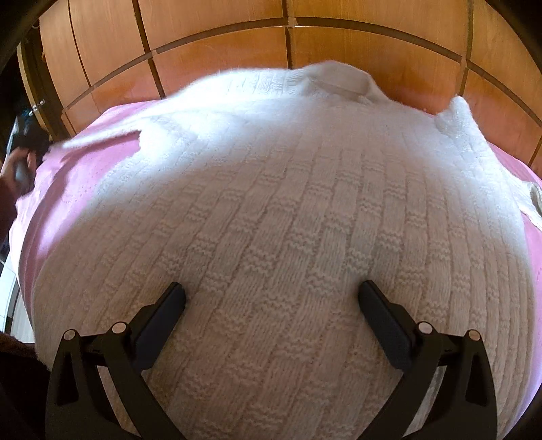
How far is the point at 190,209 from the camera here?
0.464 feet

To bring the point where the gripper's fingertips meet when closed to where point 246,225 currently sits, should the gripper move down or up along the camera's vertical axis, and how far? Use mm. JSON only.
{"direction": "up", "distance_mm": 37}

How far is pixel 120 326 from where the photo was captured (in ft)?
0.202

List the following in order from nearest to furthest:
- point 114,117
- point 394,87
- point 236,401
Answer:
point 236,401
point 394,87
point 114,117

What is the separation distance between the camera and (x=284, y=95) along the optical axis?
270mm

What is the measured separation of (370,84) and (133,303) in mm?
387

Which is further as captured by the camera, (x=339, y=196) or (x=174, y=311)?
(x=339, y=196)

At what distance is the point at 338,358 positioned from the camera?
3.05 inches

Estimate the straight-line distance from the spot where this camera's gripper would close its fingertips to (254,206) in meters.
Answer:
0.051

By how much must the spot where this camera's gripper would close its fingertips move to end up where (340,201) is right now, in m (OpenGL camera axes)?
(0.046, 0.053, -0.005)

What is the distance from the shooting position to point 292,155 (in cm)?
16.8

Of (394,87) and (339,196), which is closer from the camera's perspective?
(339,196)

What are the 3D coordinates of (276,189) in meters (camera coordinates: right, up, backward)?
(0.005, 0.025, -0.145)

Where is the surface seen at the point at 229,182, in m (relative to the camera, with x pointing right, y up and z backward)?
(-0.030, 0.032, -0.155)

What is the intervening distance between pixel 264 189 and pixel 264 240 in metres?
0.043

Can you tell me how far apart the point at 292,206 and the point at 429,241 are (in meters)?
0.097

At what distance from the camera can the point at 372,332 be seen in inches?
3.26

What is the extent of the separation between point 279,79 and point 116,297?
343 millimetres

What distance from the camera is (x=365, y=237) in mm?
116

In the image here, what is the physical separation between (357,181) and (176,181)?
5.77 inches

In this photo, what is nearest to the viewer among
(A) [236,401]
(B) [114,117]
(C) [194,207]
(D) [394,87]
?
(A) [236,401]

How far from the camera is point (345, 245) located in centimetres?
11.4

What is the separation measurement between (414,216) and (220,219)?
5.29 inches

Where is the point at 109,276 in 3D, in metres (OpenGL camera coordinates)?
(-0.113, -0.036, -0.112)

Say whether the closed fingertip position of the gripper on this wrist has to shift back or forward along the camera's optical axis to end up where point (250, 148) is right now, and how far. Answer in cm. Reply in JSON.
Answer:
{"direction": "forward", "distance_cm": 5.2}

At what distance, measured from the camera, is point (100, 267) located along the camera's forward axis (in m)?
0.116
